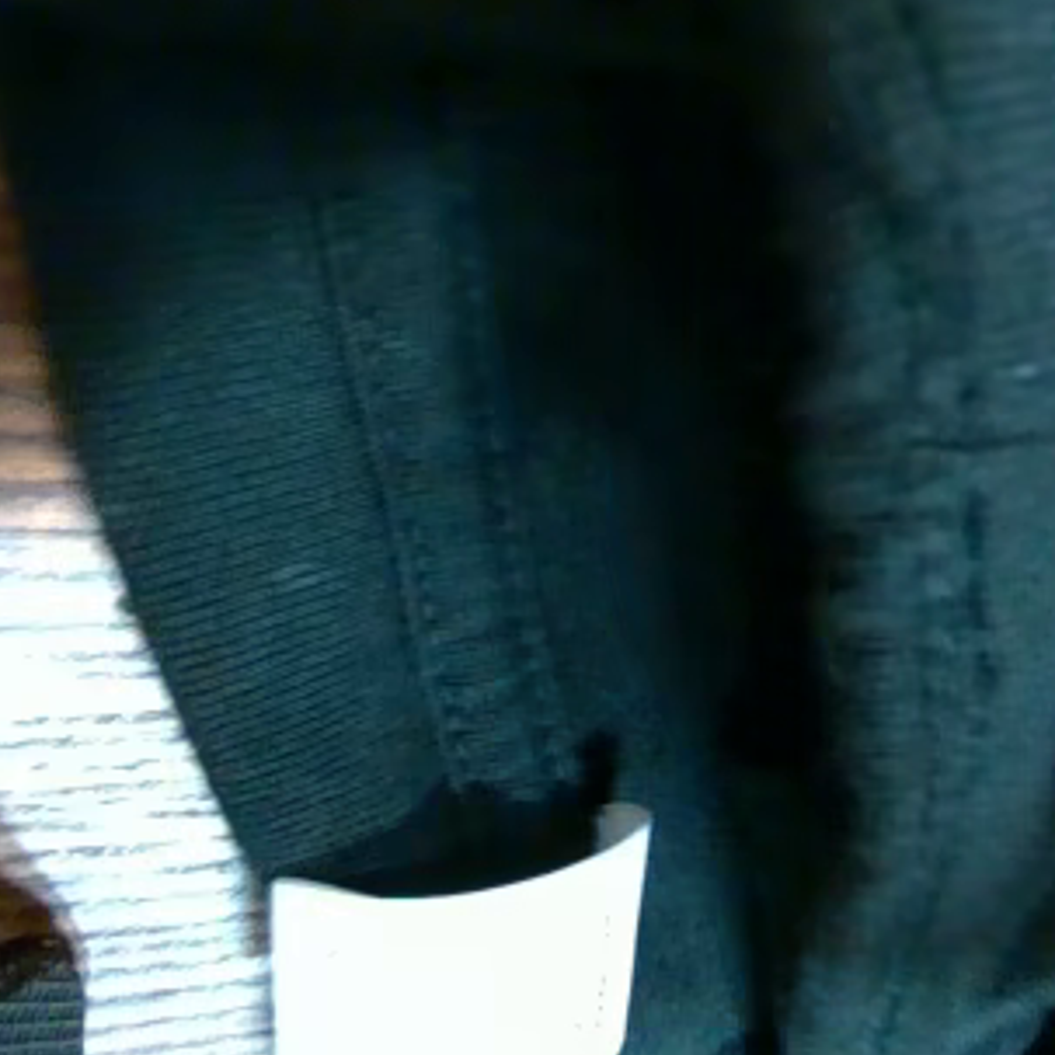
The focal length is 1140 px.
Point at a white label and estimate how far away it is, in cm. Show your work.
Location: (447, 994)
Opposite edges: (278, 1024), (631, 944)
Size in pixels = sqrt((631 - 278)^2 + (1024 - 944)^2) = 362 px
Physical size: about 3.3 cm
Depth = focal length * physical size / size in pixels = 1140 * 3.3 / 362 = 10.4 cm
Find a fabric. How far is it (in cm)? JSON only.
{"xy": [858, 391], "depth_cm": 8.9}
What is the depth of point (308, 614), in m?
0.09
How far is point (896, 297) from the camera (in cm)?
8.6
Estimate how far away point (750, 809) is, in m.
0.11
